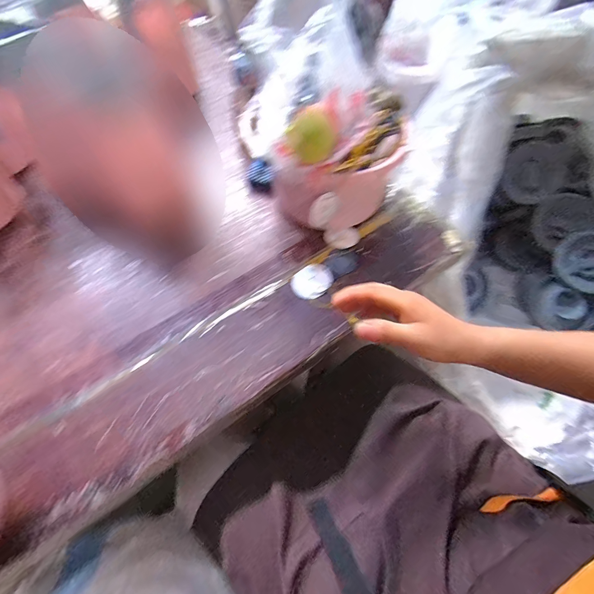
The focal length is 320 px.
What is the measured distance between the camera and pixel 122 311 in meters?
0.487

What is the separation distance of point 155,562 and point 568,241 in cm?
102.6

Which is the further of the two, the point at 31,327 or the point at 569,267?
the point at 569,267

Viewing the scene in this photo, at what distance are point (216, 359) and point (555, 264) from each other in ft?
2.593

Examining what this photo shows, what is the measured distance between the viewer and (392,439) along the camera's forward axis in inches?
19.21

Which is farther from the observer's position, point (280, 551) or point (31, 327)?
point (31, 327)

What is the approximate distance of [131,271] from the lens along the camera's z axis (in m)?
0.521

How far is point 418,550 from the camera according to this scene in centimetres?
36.5

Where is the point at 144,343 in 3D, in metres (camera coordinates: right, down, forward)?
(-0.219, 0.067, 0.456)

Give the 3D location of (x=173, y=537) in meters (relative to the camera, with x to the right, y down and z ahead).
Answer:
(-0.214, 0.416, 0.548)

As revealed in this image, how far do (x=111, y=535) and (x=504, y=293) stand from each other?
1.007 metres

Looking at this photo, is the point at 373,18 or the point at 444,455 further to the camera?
the point at 373,18

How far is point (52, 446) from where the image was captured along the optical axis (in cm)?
38.2

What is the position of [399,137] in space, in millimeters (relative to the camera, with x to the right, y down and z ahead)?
(150, -233, 465)

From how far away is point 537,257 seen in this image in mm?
754

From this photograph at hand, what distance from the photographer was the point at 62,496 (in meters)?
0.359

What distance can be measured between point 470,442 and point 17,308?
701 millimetres

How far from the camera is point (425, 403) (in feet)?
1.615

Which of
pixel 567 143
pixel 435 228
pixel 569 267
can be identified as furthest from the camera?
pixel 569 267

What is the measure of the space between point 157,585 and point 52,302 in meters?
0.465

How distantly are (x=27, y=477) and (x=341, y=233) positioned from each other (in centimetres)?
52.9

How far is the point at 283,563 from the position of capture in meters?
0.400

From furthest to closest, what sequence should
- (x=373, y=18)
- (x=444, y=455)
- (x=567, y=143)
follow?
(x=373, y=18)
(x=567, y=143)
(x=444, y=455)
